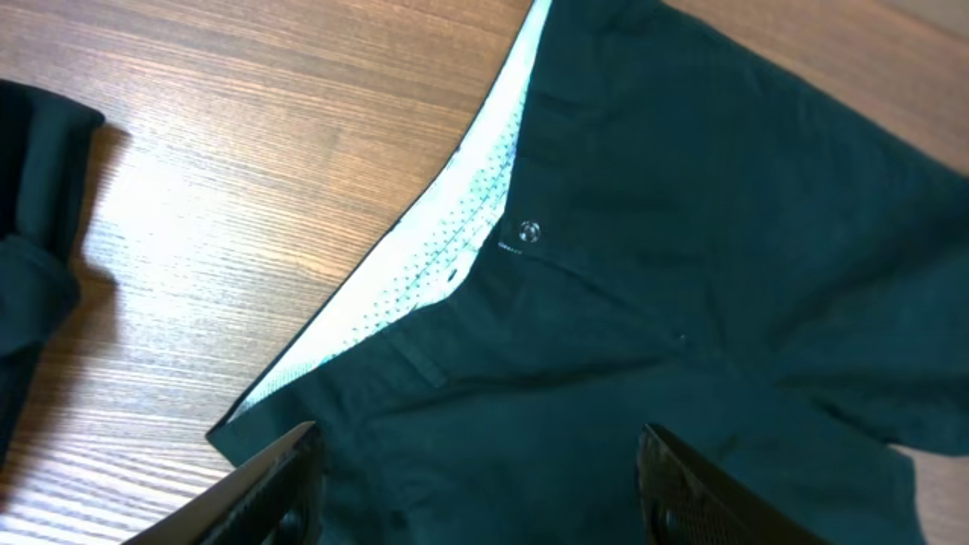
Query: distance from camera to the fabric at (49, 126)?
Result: Roughly 26.4 cm from the viewpoint.
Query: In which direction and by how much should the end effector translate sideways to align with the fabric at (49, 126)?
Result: Approximately 23.6 cm left.
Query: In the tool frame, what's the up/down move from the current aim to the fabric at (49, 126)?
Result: The fabric at (49, 126) is 2.8 cm up.
